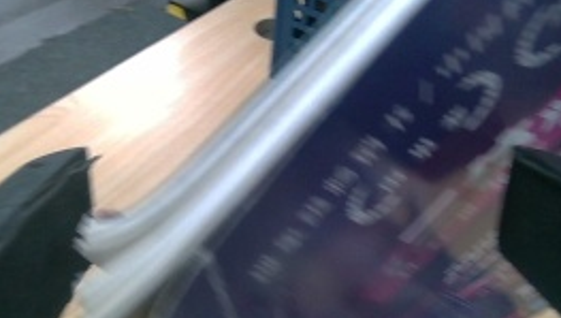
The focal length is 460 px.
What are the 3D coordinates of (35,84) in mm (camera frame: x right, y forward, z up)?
(-738, 1327, 224)

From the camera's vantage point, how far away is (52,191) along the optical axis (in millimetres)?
74

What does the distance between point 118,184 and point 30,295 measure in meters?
0.327

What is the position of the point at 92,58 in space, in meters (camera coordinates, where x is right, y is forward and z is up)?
(-0.604, 1.429, 0.321)

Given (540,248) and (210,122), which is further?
(210,122)

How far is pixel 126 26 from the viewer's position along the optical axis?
156.5 centimetres

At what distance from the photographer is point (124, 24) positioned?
1570 millimetres

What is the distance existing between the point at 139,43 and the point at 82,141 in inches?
47.23

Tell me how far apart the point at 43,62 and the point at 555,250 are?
1.568 meters

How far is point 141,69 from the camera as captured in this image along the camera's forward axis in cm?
48.5

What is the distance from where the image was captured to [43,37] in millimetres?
1485

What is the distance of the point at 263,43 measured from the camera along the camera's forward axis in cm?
53.5

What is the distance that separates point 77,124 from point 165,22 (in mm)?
1288

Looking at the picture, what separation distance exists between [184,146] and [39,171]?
0.342m

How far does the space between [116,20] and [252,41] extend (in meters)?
1.237

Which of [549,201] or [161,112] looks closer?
[549,201]

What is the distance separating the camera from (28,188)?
0.071 m

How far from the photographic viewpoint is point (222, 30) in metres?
0.545

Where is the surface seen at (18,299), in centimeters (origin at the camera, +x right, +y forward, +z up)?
(-3.8, 6.5, -2.0)

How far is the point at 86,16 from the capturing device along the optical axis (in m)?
1.590

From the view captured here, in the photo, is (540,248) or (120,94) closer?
(540,248)
